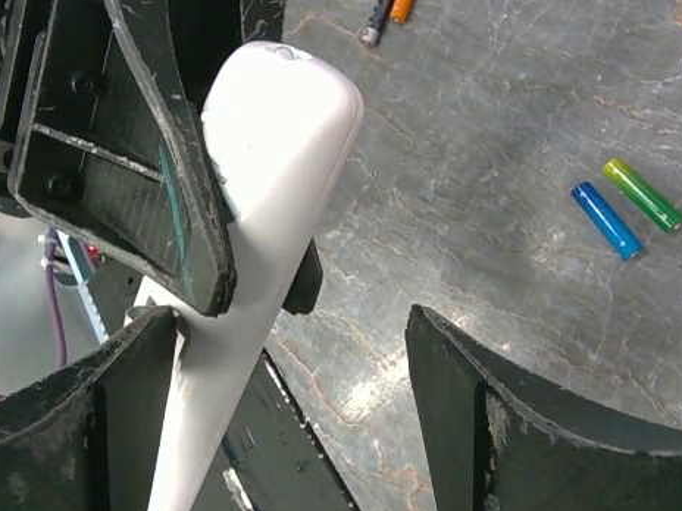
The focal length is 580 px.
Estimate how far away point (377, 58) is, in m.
0.378
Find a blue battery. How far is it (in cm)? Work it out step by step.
Pixel: (585, 194)
Endpoints: (579, 185), (634, 254)
Apparent span = sqrt((634 - 579)^2 + (254 - 185)^2) = 88 px
Real span: about 4.2 cm
Distance from the camera = focal length * real span / apparent span = 580 * 4.2 / 88 = 27.7 cm
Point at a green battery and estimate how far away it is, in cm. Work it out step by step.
Pixel: (668, 216)
Endpoints: (609, 162), (679, 227)
Apparent span = sqrt((679 - 609)^2 + (227 - 162)^2) = 96 px
Real span: about 4.3 cm
Distance from the camera = focal length * real span / apparent span = 580 * 4.3 / 96 = 26.0 cm
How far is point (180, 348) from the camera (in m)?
0.147
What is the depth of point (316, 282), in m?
0.145
